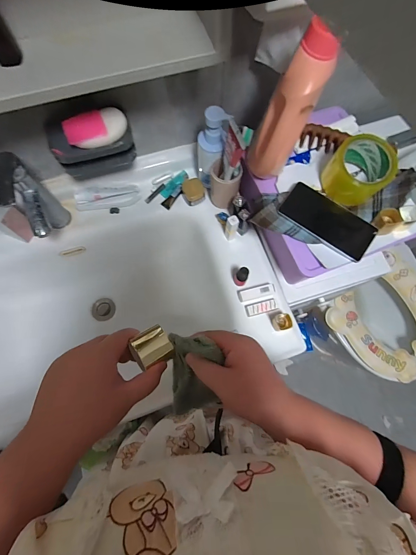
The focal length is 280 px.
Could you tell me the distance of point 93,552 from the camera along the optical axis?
0.515ft

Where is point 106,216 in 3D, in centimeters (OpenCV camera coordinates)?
(-22.4, -13.5, 61.4)

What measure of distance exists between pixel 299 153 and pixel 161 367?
1.566 feet

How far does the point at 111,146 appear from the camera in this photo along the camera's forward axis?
453 millimetres

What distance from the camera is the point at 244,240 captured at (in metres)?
0.597

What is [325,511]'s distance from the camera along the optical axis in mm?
166

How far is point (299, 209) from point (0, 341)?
1149 millimetres

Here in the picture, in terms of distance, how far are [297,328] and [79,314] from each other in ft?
1.720

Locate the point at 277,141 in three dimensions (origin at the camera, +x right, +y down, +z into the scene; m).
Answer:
(0.102, -0.199, 0.406)

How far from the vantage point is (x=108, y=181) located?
60.6 cm

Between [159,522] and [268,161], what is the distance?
1.453 feet

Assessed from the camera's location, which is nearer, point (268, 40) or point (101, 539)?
point (101, 539)

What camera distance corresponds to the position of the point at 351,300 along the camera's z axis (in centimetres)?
94.9

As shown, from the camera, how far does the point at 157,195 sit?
62.4cm

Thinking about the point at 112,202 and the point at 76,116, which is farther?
the point at 112,202

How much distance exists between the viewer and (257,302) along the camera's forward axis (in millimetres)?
555

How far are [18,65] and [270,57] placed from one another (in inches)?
14.23

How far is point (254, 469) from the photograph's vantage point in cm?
20.5

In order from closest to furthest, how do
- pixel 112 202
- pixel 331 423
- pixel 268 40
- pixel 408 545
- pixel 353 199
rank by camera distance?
pixel 408 545 < pixel 331 423 < pixel 268 40 < pixel 353 199 < pixel 112 202

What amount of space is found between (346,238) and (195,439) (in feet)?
3.532

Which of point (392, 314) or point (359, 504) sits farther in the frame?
point (392, 314)

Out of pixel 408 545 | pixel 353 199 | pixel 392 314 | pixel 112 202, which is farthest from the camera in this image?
pixel 392 314

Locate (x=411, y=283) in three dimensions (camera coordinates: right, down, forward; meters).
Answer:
(0.709, 0.023, 0.965)
